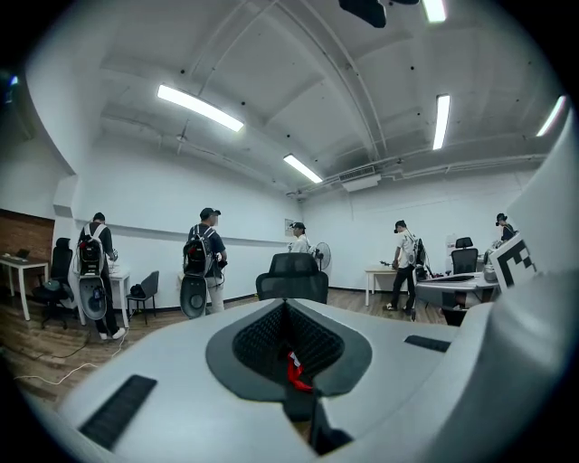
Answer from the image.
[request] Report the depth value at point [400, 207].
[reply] 2.936 meters.
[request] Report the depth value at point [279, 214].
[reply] 4.182 meters.
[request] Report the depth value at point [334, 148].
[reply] 2.836 meters.
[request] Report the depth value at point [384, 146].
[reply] 2.423 meters.
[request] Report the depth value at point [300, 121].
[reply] 2.150 meters.
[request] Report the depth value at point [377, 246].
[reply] 3.250 meters.
